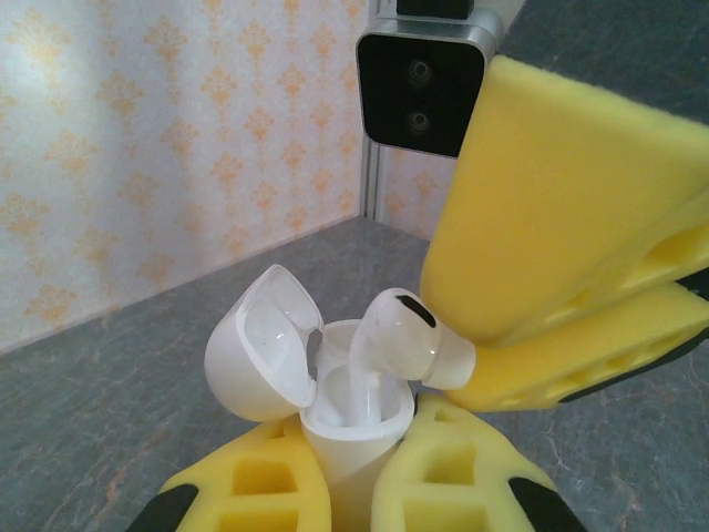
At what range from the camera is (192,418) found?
45.8 cm

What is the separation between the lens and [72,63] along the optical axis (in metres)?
0.497

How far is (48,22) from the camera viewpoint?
46.8 centimetres

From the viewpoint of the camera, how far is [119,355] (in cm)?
53.9

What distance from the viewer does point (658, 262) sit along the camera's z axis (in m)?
0.061

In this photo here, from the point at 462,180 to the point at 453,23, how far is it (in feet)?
0.285

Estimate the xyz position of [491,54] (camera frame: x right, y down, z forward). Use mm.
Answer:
(42, -62, 127)

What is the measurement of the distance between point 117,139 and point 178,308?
0.243 meters

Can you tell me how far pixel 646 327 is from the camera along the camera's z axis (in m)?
0.087

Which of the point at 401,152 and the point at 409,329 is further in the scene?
the point at 401,152

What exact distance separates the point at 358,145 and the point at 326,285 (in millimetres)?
358

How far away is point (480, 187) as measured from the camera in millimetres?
61

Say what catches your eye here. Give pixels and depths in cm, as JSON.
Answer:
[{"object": "earbud", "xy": [396, 333], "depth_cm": 7.6}, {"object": "charging case", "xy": [346, 440], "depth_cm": 6.9}]

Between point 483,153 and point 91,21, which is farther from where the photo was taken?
point 91,21

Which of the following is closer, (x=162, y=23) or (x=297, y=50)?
(x=162, y=23)

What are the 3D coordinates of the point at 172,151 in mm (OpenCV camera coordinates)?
(-253, -166, 621)

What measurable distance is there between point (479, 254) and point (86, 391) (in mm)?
543

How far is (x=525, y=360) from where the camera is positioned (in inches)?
3.33
